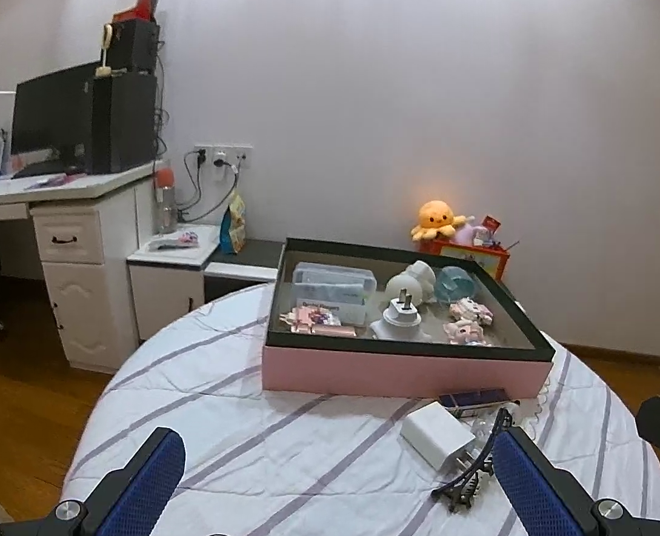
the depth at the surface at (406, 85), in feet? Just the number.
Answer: 4.4
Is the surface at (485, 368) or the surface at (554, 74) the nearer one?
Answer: surface at (485, 368)
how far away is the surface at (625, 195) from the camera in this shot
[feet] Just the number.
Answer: 4.6
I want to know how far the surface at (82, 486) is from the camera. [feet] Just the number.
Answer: 0.6
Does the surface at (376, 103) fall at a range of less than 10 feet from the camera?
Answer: Yes
